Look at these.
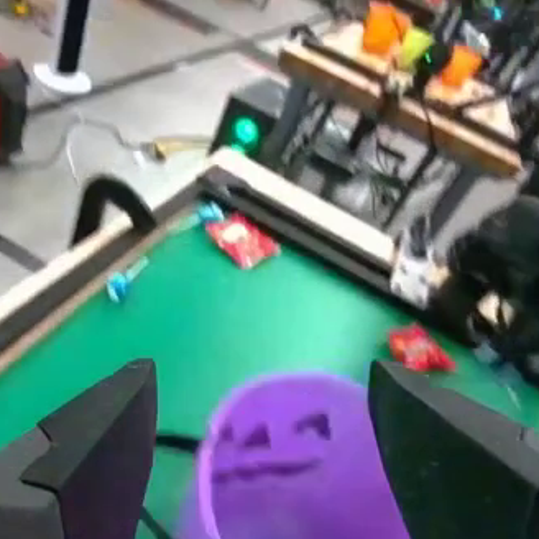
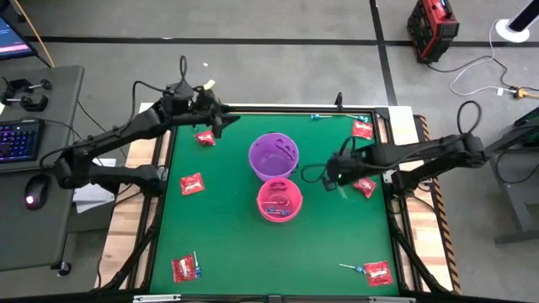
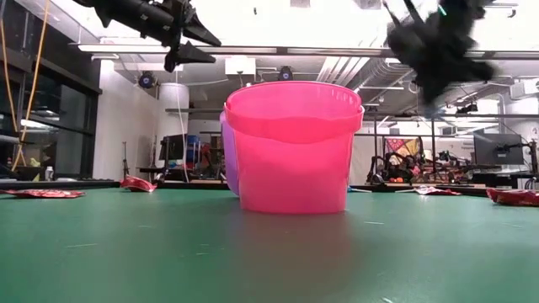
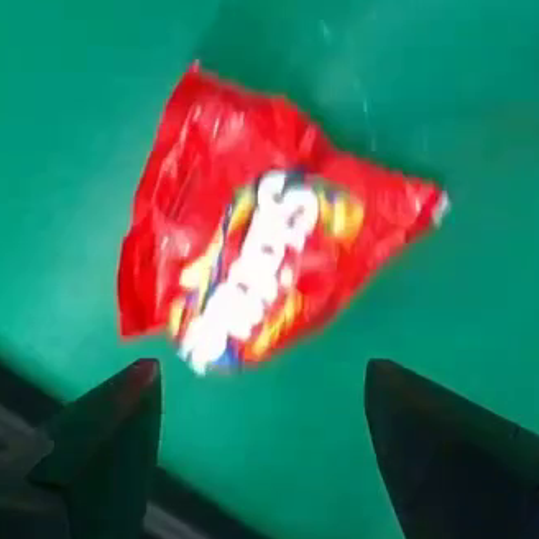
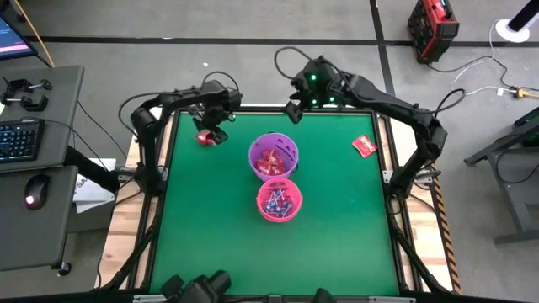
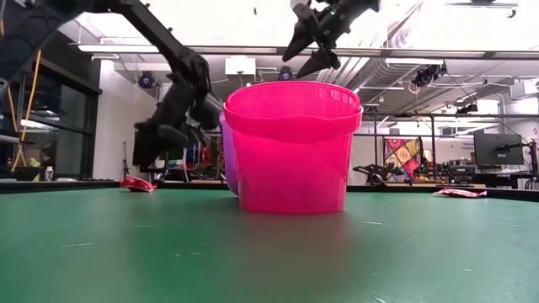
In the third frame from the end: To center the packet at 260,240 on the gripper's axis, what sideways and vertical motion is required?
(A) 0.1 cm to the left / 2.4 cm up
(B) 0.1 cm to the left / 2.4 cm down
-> (A) 0.1 cm to the left / 2.4 cm up
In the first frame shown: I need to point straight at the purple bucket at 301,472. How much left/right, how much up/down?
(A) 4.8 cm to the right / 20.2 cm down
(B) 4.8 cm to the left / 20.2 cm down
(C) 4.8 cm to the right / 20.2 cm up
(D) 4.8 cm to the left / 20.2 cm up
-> (A) 4.8 cm to the right / 20.2 cm down
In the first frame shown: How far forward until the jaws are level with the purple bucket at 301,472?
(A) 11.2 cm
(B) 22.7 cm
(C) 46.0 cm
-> (B) 22.7 cm
